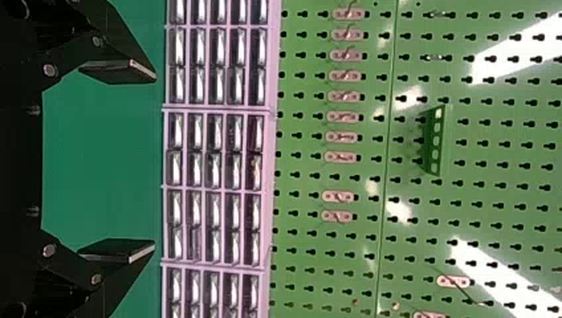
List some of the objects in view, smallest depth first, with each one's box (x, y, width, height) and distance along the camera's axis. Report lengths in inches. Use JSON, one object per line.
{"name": "shiny metal piece", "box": [228, 68, 17, 37], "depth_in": 22.2}
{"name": "shiny metal piece", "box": [170, 28, 16, 38], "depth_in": 22.5}
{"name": "shiny metal piece", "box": [227, 115, 17, 36], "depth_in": 22.6}
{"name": "shiny metal piece", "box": [248, 115, 17, 37], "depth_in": 22.6}
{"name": "shiny metal piece", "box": [191, 28, 14, 38], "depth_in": 22.7}
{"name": "shiny metal piece", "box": [170, 68, 16, 35], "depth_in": 22.8}
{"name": "shiny metal piece", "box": [247, 155, 15, 36], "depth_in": 22.8}
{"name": "shiny metal piece", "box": [207, 114, 16, 37], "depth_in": 22.8}
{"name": "shiny metal piece", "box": [205, 152, 16, 36], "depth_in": 22.9}
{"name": "shiny metal piece", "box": [190, 68, 15, 35], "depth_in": 23.0}
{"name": "shiny metal piece", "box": [188, 114, 16, 36], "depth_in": 23.0}
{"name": "shiny metal piece", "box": [168, 113, 16, 35], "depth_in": 23.2}
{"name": "shiny metal piece", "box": [167, 151, 15, 35], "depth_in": 23.3}
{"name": "shiny metal piece", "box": [168, 189, 15, 38], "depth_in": 23.7}
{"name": "purple plastic rack", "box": [162, 0, 119, 318], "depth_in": 24.0}
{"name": "shiny metal piece", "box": [327, 111, 34, 12], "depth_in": 27.8}
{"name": "shiny metal piece", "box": [326, 131, 33, 12], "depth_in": 28.1}
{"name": "shiny metal piece", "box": [325, 151, 34, 12], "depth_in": 28.2}
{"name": "shiny metal piece", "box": [321, 211, 32, 13], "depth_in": 28.5}

